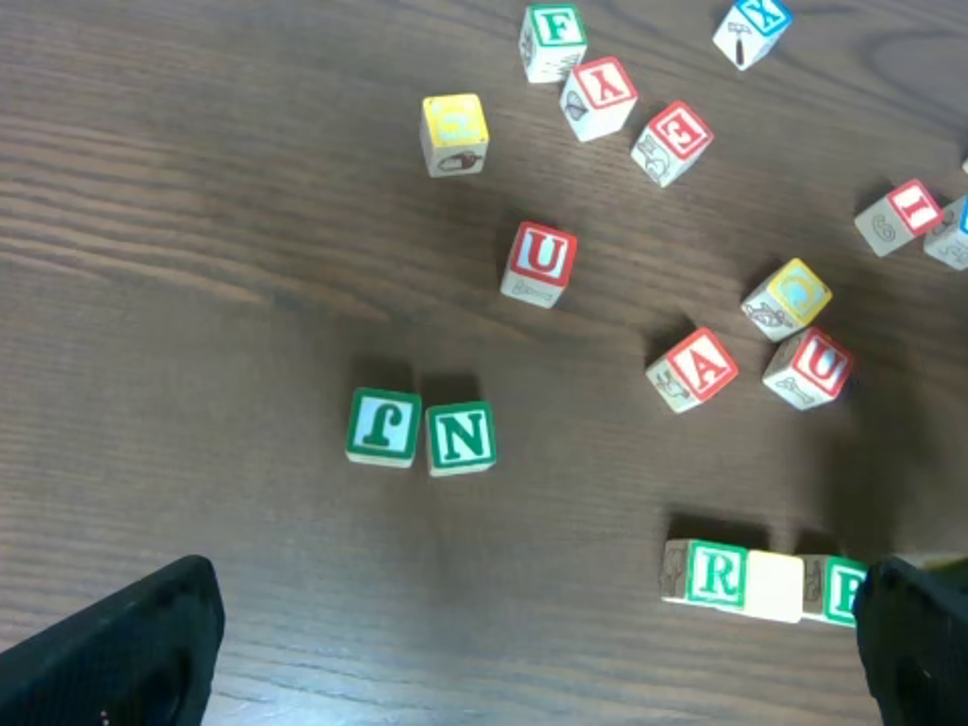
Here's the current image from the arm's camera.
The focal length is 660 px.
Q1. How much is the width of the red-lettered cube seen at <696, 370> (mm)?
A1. approx. 39 mm

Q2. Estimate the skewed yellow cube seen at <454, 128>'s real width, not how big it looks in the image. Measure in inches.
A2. approx. 1.4 in

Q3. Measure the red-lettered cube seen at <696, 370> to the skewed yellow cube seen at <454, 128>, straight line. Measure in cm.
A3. approx. 17.7 cm

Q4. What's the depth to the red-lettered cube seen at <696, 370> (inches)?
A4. approx. 13.1 in

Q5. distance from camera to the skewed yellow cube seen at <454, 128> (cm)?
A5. approx. 34.1 cm

